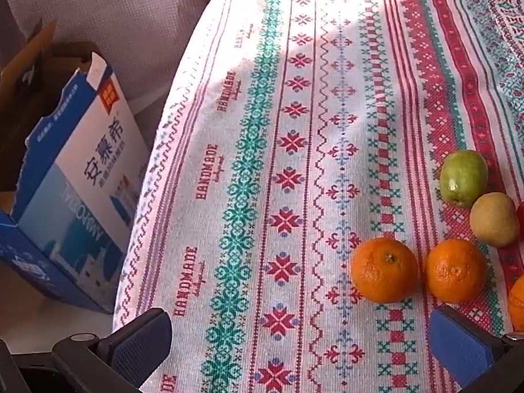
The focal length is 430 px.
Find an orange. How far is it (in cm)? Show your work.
Location: (385, 267)
Opposite edges: (349, 270), (418, 270)
Span in the image = 418 - 349 = 69 px
True span: about 3.2 cm
Distance = focal length * true span / span in the image = 430 * 3.2 / 69 = 19.9 cm
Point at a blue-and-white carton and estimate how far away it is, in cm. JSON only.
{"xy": [44, 173], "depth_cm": 38.4}
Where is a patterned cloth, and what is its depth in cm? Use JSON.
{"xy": [321, 100], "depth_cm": 28.8}
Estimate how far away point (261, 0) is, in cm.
35.6
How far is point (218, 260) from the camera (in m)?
0.22
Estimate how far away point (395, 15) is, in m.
0.34
